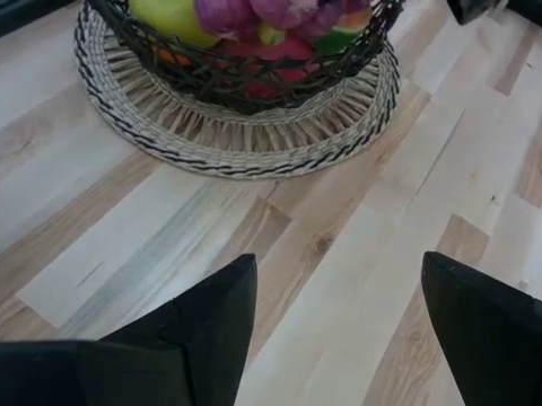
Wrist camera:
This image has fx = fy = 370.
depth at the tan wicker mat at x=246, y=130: 15.1 inches
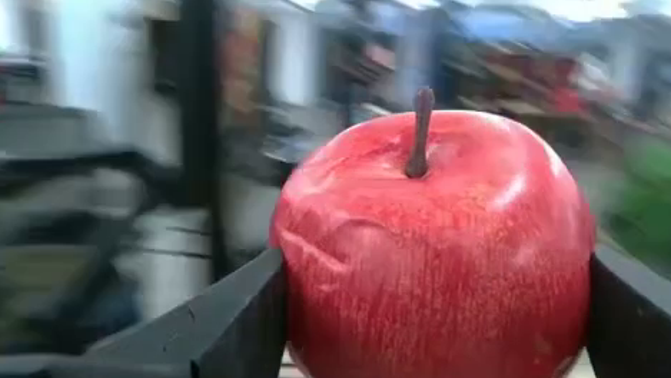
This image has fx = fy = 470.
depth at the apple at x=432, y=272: 3.3 inches
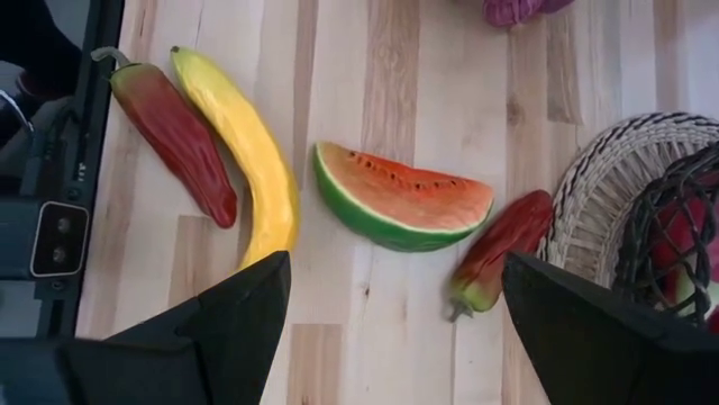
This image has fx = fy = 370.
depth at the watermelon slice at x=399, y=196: 10.6 inches
